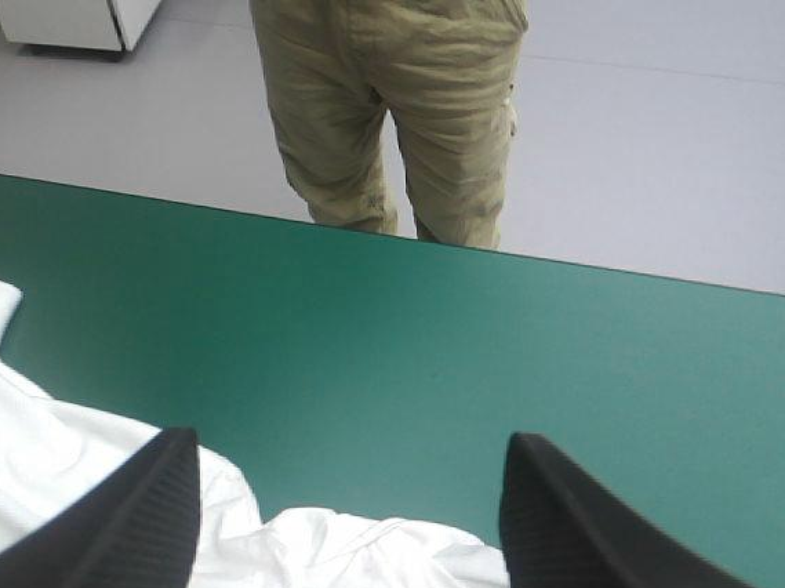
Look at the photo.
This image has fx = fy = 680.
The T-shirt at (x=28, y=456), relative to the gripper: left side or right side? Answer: Left.
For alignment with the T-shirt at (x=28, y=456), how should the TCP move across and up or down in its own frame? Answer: Left 215mm, then down 190mm.
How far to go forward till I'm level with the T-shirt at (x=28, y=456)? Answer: 292mm.
